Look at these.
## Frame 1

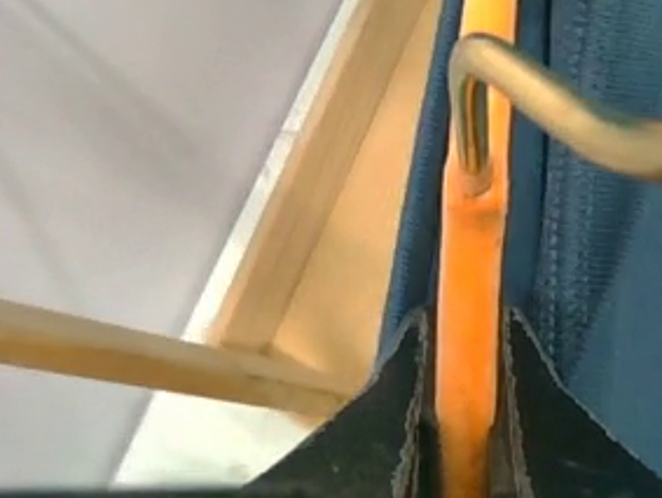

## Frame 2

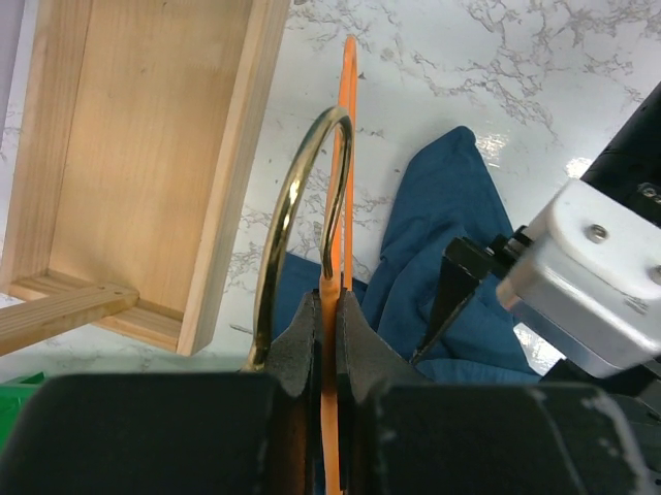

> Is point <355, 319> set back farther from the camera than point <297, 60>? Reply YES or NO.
NO
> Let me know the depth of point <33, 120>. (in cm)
about 42.0 centimetres
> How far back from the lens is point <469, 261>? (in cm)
about 18.5 centimetres
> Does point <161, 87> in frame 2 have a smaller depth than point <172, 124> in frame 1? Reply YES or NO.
YES
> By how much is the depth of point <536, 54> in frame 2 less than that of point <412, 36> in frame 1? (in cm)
29.9 centimetres
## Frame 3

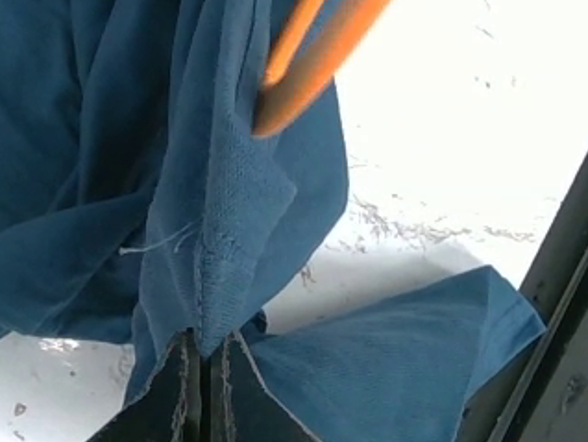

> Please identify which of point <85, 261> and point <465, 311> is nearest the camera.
point <85, 261>
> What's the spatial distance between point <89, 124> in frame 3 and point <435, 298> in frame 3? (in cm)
about 16.2 centimetres
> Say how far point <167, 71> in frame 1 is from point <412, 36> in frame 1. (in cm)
about 18.1 centimetres
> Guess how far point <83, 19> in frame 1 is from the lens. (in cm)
about 63.3 centimetres
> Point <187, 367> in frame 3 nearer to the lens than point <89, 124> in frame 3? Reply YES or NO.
YES
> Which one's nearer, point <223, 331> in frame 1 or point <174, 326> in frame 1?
point <223, 331> in frame 1
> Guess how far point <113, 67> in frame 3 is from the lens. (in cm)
about 26.9 centimetres
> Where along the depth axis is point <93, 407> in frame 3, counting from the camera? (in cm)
about 30.7 centimetres
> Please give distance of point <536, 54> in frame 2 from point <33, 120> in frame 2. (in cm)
about 51.4 centimetres
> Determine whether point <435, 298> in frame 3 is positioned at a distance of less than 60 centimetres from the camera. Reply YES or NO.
YES
